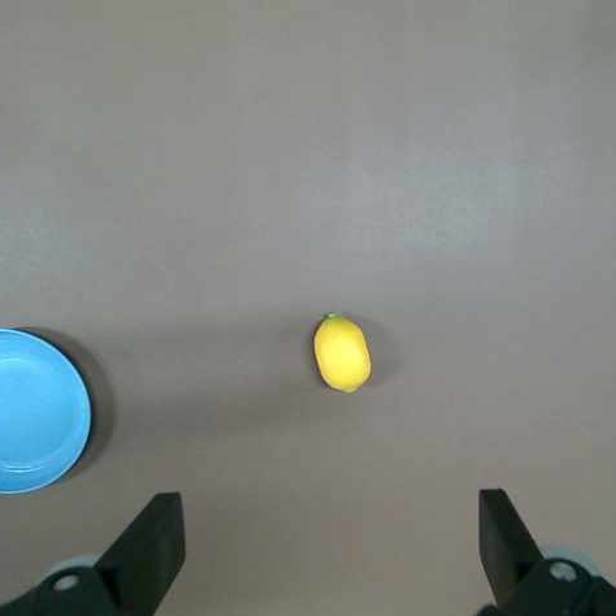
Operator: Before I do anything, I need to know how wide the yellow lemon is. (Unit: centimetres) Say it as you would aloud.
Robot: six centimetres
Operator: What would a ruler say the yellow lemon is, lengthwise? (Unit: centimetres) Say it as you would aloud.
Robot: nine centimetres
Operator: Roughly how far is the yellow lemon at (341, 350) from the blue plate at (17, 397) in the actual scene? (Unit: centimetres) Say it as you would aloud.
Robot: forty centimetres
